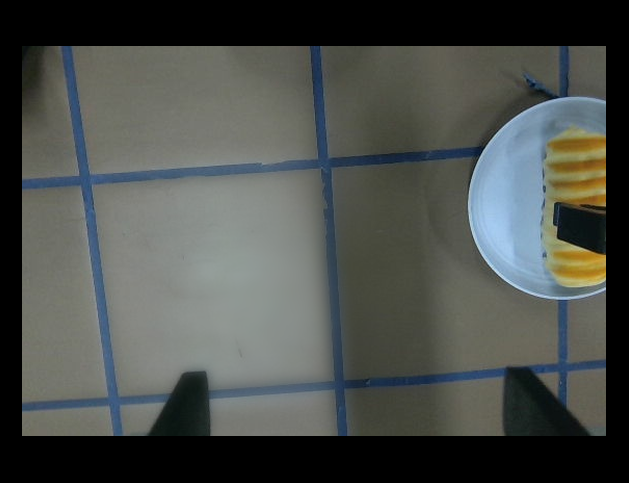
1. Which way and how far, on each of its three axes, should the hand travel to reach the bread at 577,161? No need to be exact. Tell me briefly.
About 227 millimetres right, 65 millimetres up and 296 millimetres forward.
